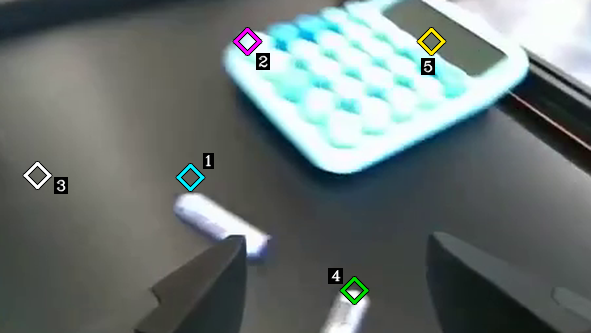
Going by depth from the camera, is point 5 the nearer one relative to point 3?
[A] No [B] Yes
[A]

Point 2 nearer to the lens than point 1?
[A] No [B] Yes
[A]

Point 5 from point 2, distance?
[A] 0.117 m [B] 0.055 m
[A]

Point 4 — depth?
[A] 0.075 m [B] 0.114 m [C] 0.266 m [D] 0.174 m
[D]

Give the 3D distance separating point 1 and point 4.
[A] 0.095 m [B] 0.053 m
[A]

